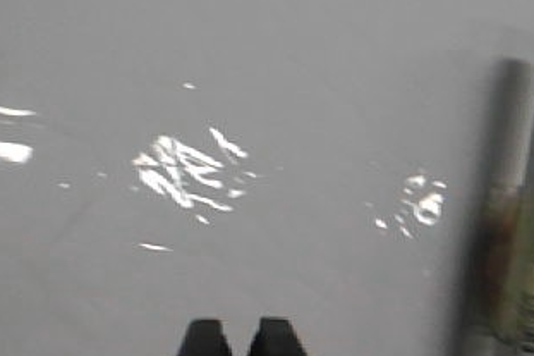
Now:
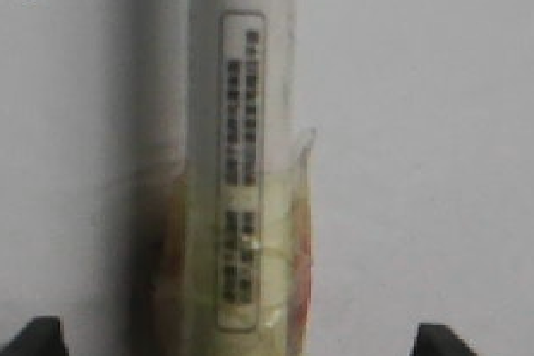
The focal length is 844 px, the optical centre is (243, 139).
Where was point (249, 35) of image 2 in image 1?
out of view
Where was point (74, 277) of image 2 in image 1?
[447, 240]
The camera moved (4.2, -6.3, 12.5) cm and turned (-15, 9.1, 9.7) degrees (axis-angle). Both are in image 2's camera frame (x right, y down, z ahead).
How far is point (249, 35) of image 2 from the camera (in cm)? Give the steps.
Same point in image 1: out of view, so can't triangulate
Depth by eye ≈ 10.0 cm
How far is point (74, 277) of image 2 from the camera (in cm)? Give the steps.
Same point in image 1: (447, 240)
Lens distortion: small
Without the rotation = (447, 240) rotated by (15, -9.1, -9.7) degrees = (305, -6)
Parallax in y = -6 - 277 = -283 px
Pixels from centre = -6 - 139 = -145 px
Depth = (focal length × move down - pixels from centre × move ahead) / parallax = (844 × (-6.3) - (-145) × 12.5) / (-283) = (-5317.2 - (-1812.5)) / (-283) = -3504.7 / (-283) = 12.4 cm
